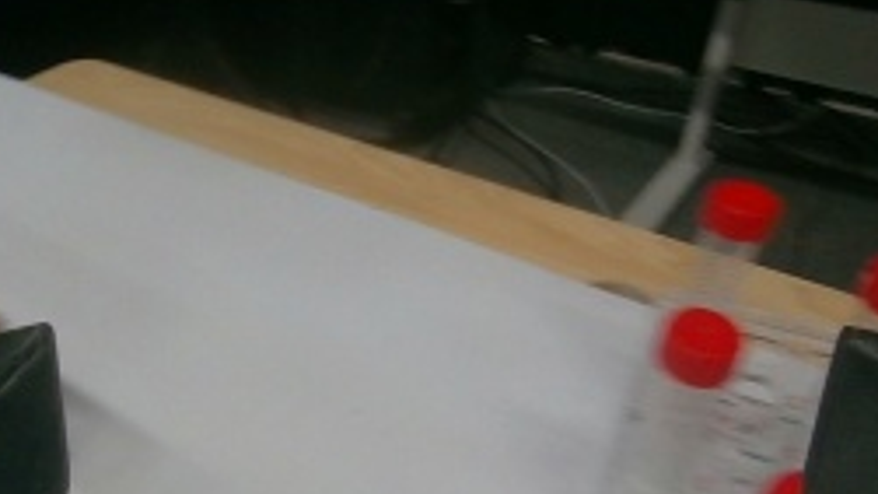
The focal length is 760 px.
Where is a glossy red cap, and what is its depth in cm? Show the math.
Location: (746, 204)
Opposite edges: (706, 193), (772, 226)
Size in the image = sqrt((772 - 706)**2 + (226 - 193)**2) = 74 px
Physical size ~ 2.2 cm
Distance = focal length * physical size / size in the image = 760 * 2.2 / 74 = 22.6 cm
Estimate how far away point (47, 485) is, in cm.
8.1
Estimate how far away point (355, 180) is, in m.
0.54
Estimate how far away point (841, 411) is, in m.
0.08
